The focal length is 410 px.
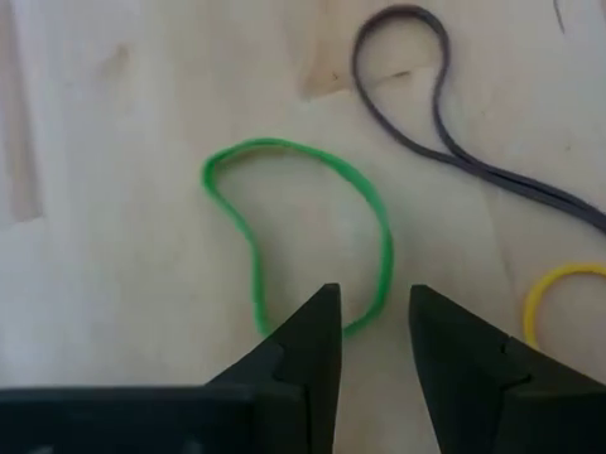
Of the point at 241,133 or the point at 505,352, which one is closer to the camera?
the point at 505,352

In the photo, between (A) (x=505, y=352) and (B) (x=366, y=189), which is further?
(B) (x=366, y=189)

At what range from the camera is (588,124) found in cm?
10.6

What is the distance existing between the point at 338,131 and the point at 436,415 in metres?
0.08

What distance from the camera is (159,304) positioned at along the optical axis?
125 mm

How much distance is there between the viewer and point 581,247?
10.3cm

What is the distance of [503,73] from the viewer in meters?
0.11

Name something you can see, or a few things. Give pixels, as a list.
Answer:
- green rubber band (298, 227)

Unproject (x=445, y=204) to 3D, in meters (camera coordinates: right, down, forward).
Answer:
(0.040, -0.006, 0.112)

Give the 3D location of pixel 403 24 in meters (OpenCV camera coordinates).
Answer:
(0.030, -0.060, 0.120)

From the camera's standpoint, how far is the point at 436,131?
0.375 feet

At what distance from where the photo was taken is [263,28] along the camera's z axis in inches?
5.06

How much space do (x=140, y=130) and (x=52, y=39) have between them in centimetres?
4.7

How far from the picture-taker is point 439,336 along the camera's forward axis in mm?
80

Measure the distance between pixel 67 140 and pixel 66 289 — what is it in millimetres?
47

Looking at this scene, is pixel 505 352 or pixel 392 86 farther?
pixel 392 86

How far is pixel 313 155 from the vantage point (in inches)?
4.75
